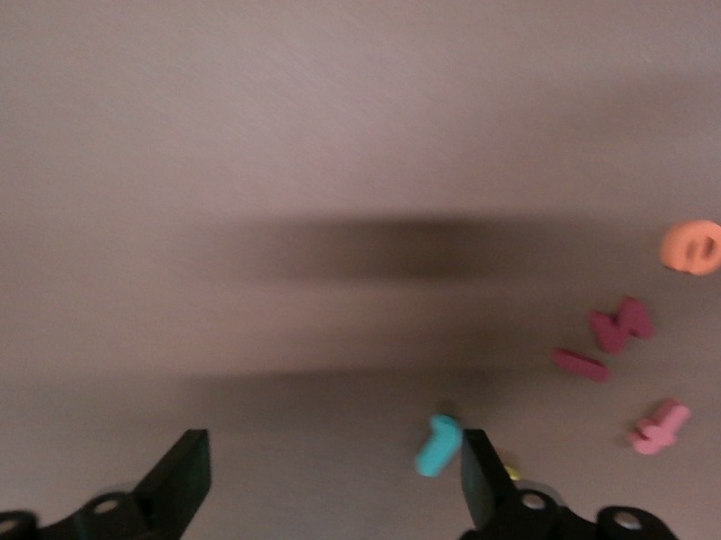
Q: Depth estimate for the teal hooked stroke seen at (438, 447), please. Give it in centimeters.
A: 22.9 cm
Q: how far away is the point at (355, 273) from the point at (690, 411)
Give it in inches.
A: 7.7 in
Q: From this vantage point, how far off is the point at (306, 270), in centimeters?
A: 20.9 cm
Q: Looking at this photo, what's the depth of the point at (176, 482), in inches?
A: 4.9 in
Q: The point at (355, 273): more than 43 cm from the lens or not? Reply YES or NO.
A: NO
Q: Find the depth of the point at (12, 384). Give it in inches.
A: 8.6 in
